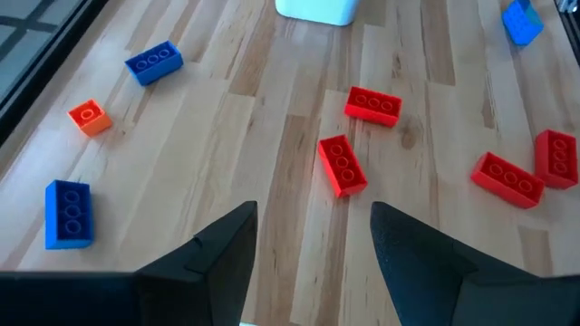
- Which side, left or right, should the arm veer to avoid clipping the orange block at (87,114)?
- Right
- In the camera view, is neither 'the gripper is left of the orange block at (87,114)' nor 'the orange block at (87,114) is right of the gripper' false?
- No
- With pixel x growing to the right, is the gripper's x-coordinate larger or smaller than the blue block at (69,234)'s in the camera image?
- Larger
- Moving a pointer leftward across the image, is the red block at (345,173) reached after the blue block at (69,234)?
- No
